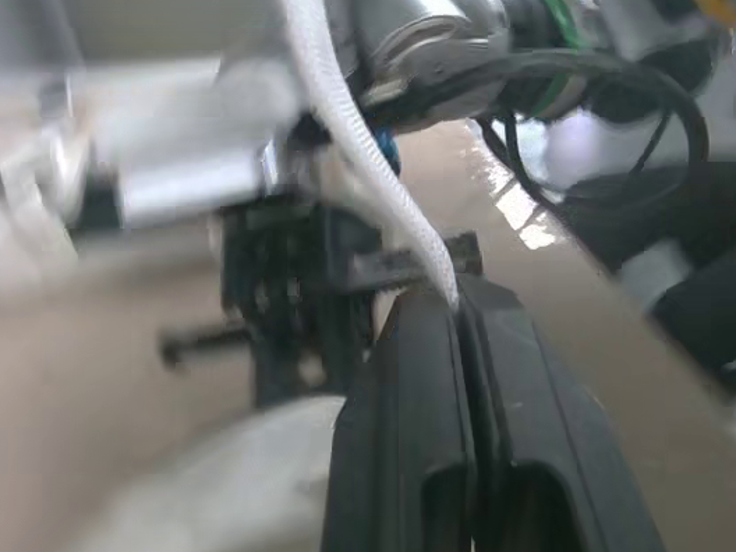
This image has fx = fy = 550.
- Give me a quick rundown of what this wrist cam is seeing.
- Black gripper jaws come up from the bottom, with a white woven cord or strap running from their tip to the top of the frame. Behind them are a blurry black bracket-like part, some silvery metal hardware and a looped black cable. There's a beige surface underneath and a dark area on the right.
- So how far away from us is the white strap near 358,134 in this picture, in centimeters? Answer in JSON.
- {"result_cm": 7.4}
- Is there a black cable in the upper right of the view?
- Yes, a black cable loops around there.
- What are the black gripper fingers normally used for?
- grasping and holding objects
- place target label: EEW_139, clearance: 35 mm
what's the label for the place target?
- EEW_139
